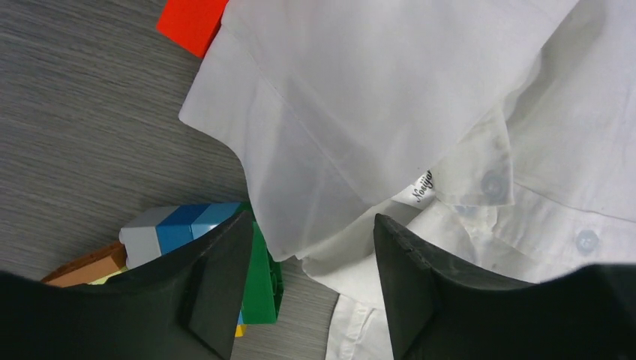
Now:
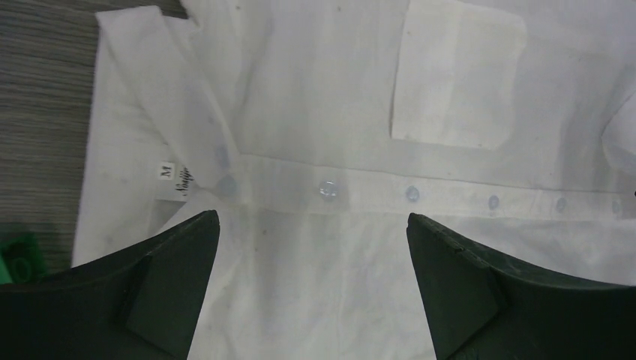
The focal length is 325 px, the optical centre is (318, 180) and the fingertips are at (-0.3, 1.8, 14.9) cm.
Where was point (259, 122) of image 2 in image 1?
[536, 149]
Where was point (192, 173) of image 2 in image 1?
[436, 182]
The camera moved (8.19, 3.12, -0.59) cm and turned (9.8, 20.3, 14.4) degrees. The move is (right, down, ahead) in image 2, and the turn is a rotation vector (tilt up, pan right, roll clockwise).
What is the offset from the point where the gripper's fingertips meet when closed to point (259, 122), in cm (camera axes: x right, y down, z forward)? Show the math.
In image 1: (536, 149)
Lens distortion: small
Without the rotation = (536, 149) rotated by (-9.8, -20.3, -14.4) degrees = (390, 173)
Parallax in x = 390 - 259 = 131 px
Pixels from centre = 390 - 318 = 72 px
Depth = (focal length * move right - pixels from centre * move ahead) / parallax = (325 * 8.19 - 72 * (-0.59)) / 131 = (2661.75 - (-42.48)) / 131 = 2704.23 / 131 = 20.6 cm
Right of the camera = (x - centre x) * depth / focal length = (259 - 318) * 20.6 / 325 = -3.7 cm
Down from the camera = (y - centre y) * depth / focal length = (122 - 180) * 20.6 / 325 = -3.7 cm
Offset = (right, down, depth) - fingertips = (-3.7, -3.7, 20.6) - (-0.3, 1.8, 14.9) = (-3.4, -5.5, 5.7) cm
Is that point where the fingertips would close? no
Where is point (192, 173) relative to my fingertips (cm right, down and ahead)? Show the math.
In image 1: (436, 182)
Lens distortion: small
Without the rotation = (436, 182) rotated by (-9.8, -20.3, -14.4) degrees = (321, 222)
Parallax in x = 321 - 192 = 129 px
Pixels from centre = 321 - 318 = 3 px
Depth = (focal length * move right - pixels from centre * move ahead) / parallax = (325 * 8.19 - 3 * (-0.59)) / 129 = (2661.75 - (-1.77)) / 129 = 2663.52 / 129 = 20.6 cm
Right of the camera = (x - centre x) * depth / focal length = (192 - 318) * 20.6 / 325 = -8.0 cm
Down from the camera = (y - centre y) * depth / focal length = (173 - 180) * 20.6 / 325 = -0.4 cm
Offset = (right, down, depth) - fingertips = (-8.0, -0.4, 20.6) - (-0.3, 1.8, 14.9) = (-7.7, -2.2, 5.7) cm
Is that point where the fingertips would close? no
